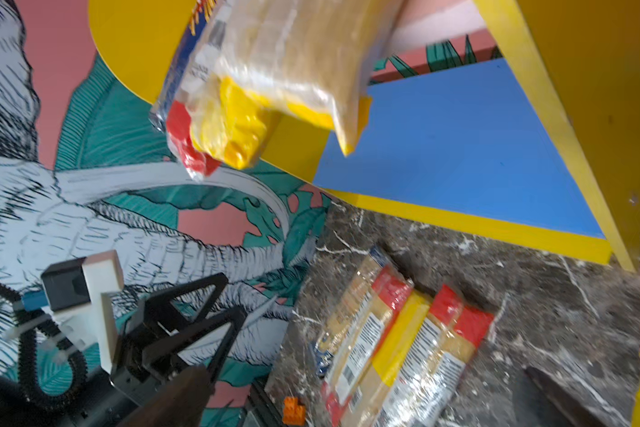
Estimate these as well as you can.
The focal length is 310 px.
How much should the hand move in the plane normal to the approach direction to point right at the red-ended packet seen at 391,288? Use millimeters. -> 55 mm right, then 270 mm down
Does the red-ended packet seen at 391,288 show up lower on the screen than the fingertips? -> no
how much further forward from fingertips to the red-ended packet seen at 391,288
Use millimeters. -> about 356 mm
